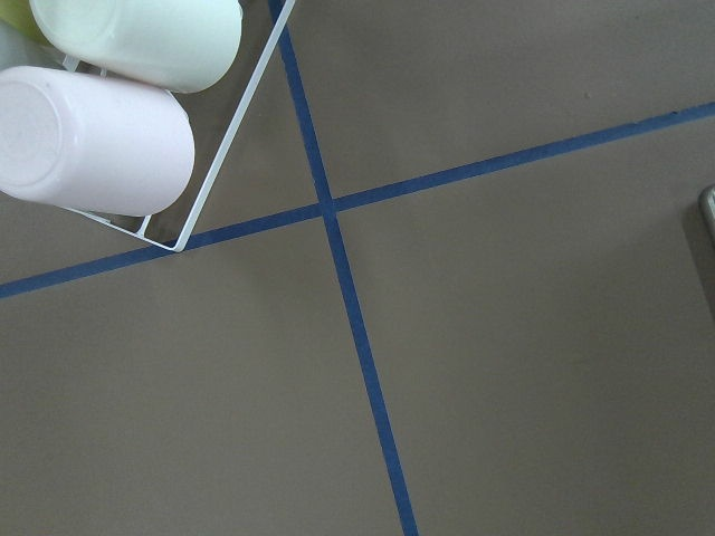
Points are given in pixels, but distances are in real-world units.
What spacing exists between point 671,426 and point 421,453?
17.9 centimetres

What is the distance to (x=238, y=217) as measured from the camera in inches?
15.03

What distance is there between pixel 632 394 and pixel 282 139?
0.314 metres

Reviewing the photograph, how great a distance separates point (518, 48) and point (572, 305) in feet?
0.638

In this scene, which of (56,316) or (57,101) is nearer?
(57,101)

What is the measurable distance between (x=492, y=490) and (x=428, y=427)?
0.063 m

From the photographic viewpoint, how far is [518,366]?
1.221ft

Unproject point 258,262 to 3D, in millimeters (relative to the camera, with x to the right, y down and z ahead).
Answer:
(-73, -6, 379)

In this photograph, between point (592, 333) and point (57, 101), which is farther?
point (592, 333)

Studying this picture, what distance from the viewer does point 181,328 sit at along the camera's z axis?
37.7cm

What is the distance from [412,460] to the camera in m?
0.369

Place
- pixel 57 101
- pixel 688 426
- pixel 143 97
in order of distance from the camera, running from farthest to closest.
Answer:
pixel 688 426, pixel 143 97, pixel 57 101

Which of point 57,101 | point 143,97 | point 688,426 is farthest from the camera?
point 688,426

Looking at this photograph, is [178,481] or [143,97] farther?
[178,481]

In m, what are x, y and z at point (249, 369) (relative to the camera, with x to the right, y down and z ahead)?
(-0.078, 0.071, 0.374)

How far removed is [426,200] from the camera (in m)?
0.381

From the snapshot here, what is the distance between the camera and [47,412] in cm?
37.4

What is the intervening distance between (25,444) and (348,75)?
1.174 feet

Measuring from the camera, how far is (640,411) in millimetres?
369

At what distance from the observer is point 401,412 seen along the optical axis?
371mm

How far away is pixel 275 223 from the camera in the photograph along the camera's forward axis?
0.381m

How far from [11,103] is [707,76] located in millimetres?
445

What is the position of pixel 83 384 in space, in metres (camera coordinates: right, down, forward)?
(-0.199, 0.082, 0.375)
